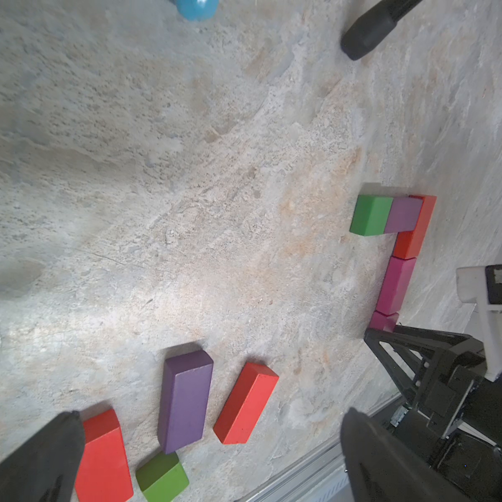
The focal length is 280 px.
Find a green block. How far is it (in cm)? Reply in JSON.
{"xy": [161, 476], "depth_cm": 18.6}
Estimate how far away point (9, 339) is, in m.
0.124
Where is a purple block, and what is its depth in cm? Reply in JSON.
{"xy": [189, 368], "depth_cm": 17.1}
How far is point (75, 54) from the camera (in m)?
0.106
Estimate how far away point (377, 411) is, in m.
0.431
